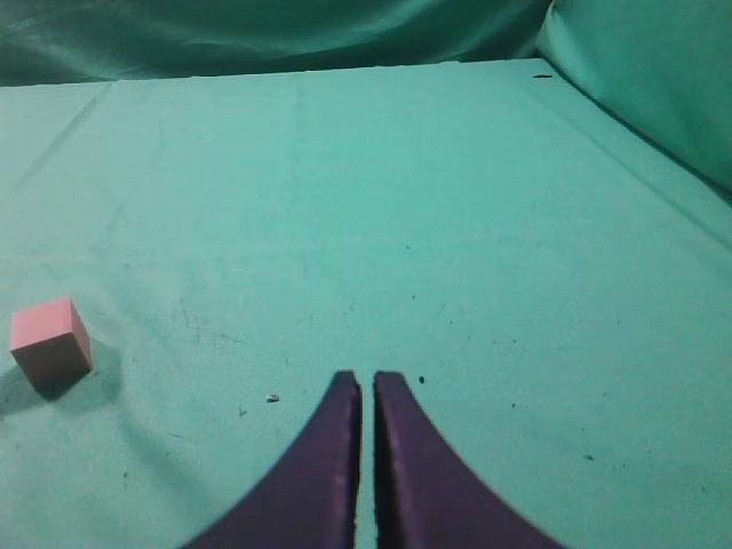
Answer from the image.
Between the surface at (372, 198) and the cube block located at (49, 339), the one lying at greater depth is the surface at (372, 198).
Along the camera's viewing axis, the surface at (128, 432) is 27.8 centimeters out.
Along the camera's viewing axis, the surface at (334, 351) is 31.5 centimeters out.
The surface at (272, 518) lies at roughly 6.6 centimeters from the camera.
